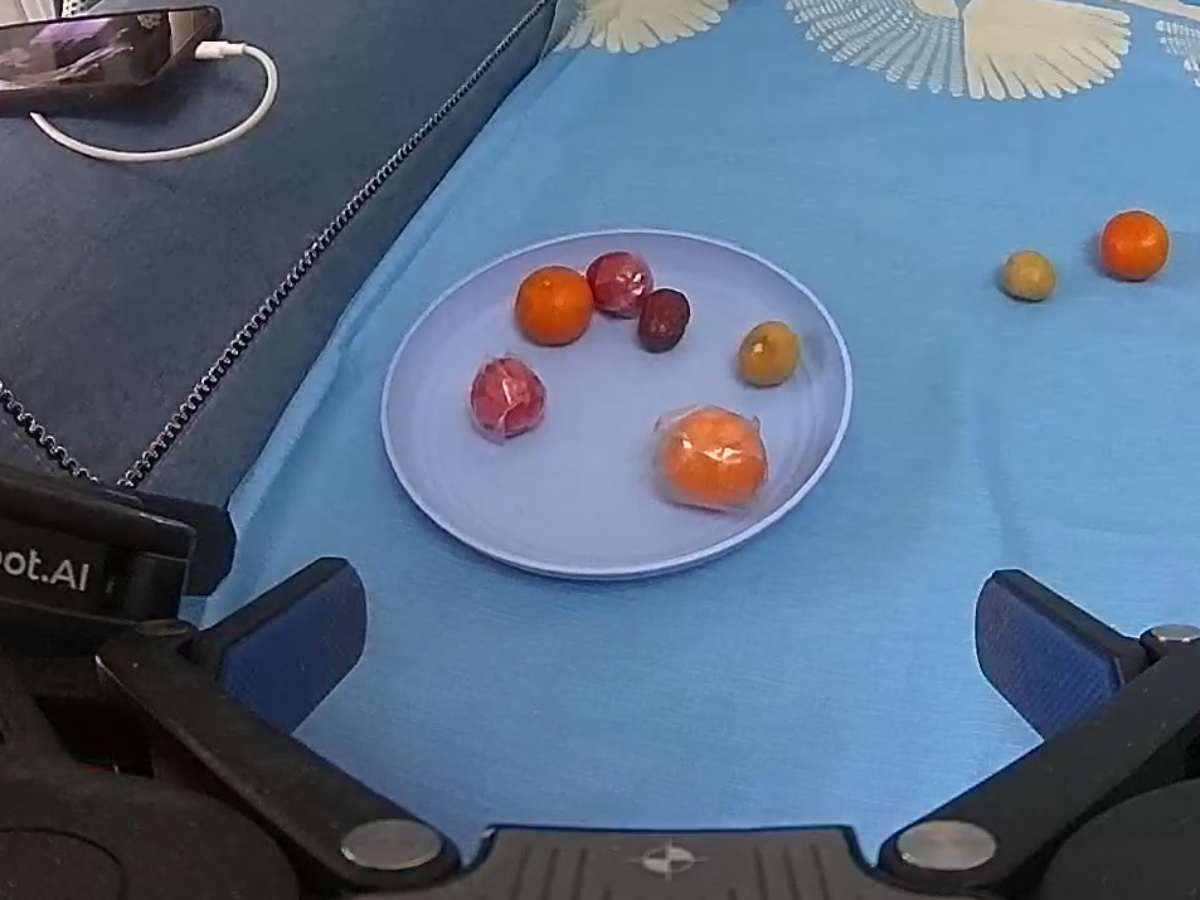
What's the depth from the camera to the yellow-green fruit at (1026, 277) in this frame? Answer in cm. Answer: ~45.6cm.
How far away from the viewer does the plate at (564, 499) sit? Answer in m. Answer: ~0.384m.
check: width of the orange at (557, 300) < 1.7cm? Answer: No.
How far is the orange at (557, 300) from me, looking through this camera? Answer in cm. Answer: ~43.8cm.
